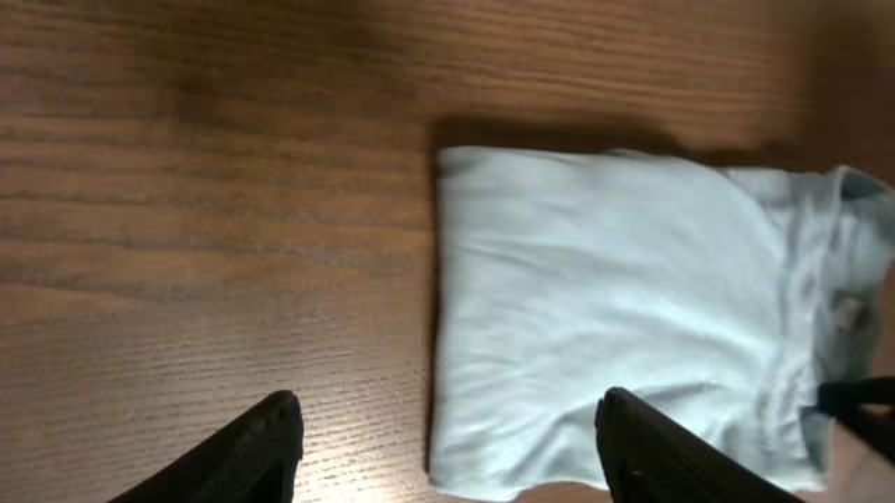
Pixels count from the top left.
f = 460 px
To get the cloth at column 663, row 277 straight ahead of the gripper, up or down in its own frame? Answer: The gripper should go down.
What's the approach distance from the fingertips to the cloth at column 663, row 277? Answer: Roughly 15.3 cm ahead of the tips.
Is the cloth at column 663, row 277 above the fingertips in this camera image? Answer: Yes.
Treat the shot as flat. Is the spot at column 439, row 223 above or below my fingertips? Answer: In the shot, the spot at column 439, row 223 is above the fingertips.
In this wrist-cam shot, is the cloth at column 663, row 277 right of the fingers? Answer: Yes.
